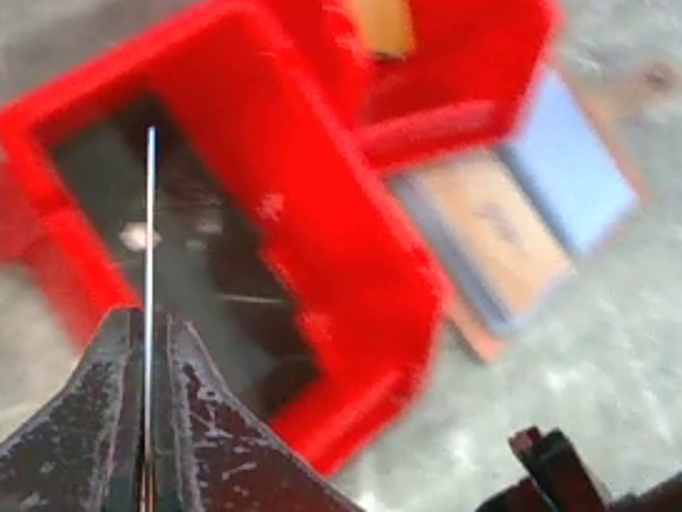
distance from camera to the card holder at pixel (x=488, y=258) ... 47.6 cm
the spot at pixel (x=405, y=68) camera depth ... 49.6 cm
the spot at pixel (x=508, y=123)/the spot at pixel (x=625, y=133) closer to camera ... The spot at pixel (x=508, y=123)
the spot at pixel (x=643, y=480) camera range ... 52.6 cm
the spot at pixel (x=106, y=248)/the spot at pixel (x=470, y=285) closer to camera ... The spot at pixel (x=106, y=248)
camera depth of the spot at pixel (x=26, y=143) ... 29.7 cm
